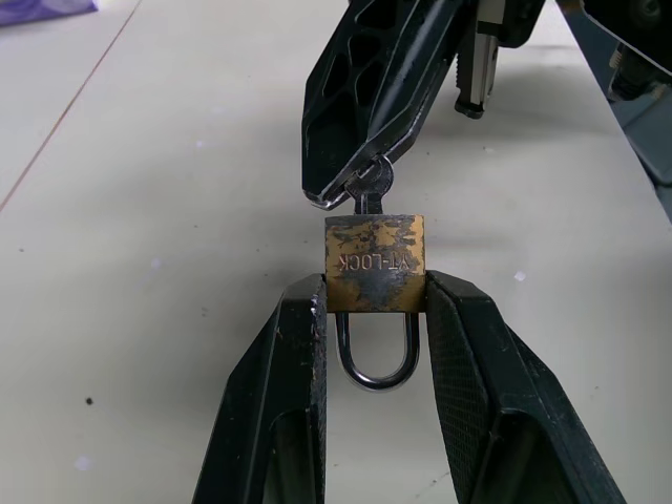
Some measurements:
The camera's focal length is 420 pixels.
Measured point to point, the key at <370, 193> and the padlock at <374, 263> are 2cm apart.
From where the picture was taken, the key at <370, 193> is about 11cm away.
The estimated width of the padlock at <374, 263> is 2cm.
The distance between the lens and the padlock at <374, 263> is 10cm.
